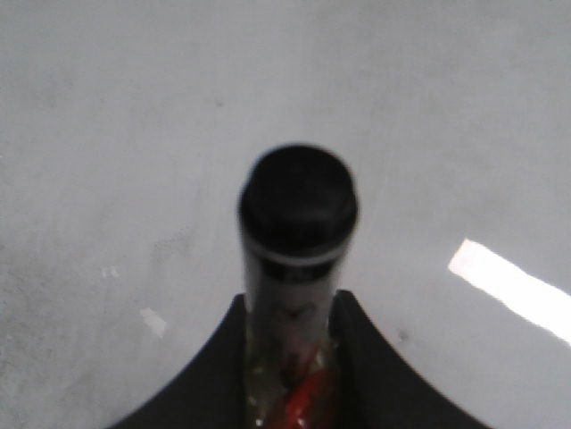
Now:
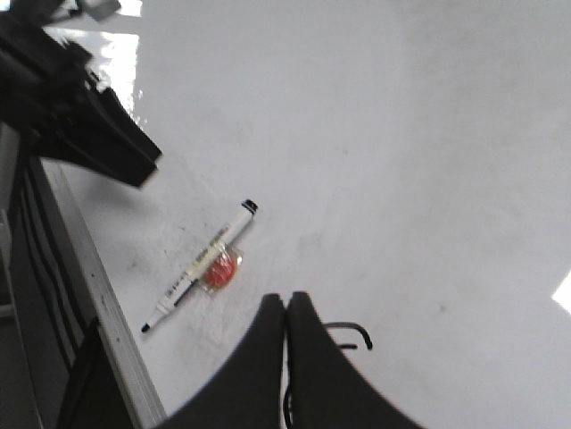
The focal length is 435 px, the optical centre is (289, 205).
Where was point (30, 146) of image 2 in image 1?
moved
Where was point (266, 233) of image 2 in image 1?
[95, 245]
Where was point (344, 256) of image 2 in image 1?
[231, 266]
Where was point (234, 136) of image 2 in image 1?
[39, 96]
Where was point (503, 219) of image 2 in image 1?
[468, 178]
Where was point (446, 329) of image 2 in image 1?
hidden
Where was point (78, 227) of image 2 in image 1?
out of view
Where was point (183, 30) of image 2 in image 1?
out of view
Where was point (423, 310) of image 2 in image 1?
hidden
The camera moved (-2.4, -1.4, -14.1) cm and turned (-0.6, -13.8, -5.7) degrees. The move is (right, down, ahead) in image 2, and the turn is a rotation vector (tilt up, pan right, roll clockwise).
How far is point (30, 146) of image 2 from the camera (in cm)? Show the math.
Same point in image 1: it moved, so can't triangulate
Depth by eye ≈ 28.2 cm
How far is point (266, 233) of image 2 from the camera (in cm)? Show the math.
Same point in image 1: (95, 245)
Lens distortion: small
Without the rotation = (95, 245) rotated by (0.6, 13.8, 5.7) degrees = (208, 225)
Disparity in x = 208 − 266 = -58 px
Pixels from centre = 208 − 289 = -81 px
Depth = (focal length × move right − pixels from centre × move ahead) ÷ disparity = (435 × (-2.4) − (-81) × (-14.1)) ÷ (-58) = (-1044 − 1142.1) ÷ (-58) = -2186.1 ÷ (-58) = 37.7 cm
